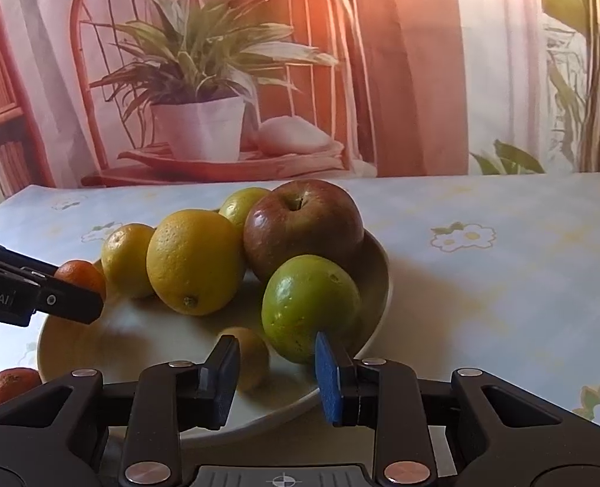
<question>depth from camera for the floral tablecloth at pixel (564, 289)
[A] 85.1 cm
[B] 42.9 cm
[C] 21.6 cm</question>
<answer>C</answer>
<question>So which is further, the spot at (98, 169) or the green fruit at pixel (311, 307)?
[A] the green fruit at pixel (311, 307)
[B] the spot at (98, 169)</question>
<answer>B</answer>
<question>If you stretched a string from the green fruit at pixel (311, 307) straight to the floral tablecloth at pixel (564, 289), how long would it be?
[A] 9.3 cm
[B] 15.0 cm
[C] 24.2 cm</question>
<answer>B</answer>
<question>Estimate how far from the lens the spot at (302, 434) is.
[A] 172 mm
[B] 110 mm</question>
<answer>A</answer>
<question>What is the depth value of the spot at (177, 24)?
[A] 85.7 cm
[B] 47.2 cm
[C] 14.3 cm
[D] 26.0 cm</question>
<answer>B</answer>
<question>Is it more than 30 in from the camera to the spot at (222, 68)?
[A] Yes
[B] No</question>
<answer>B</answer>
